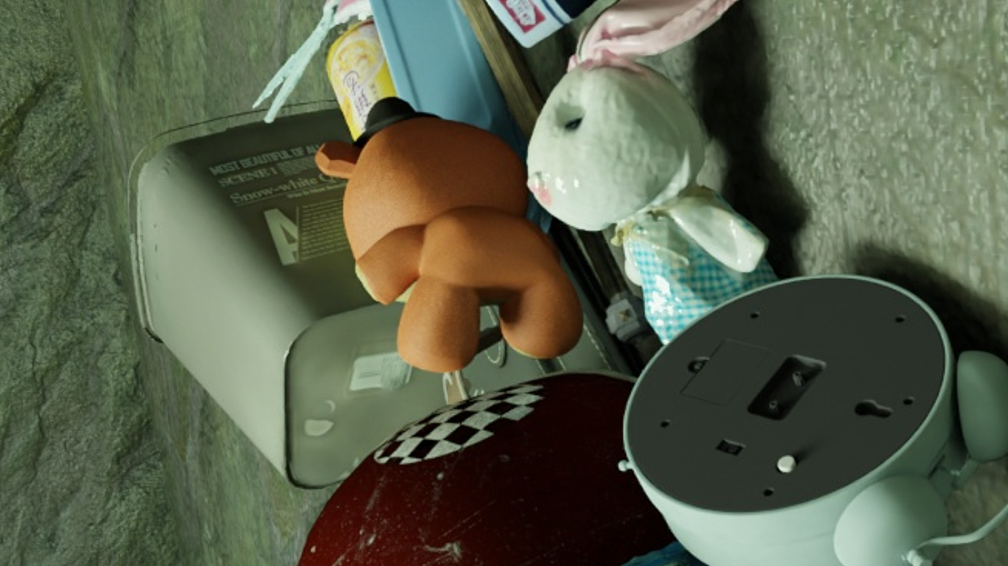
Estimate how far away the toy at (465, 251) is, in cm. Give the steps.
Edges: (378, 101), (481, 347)
Actual size ≈ 13.7 cm
Size in the image = √((481 − 378)² + (347 − 101)²) = 267 px
Focal length ≈ 1410 px
Distance = focal length × actual size / size in the image = 1410 × 13.7 / 267 = 72.3 cm
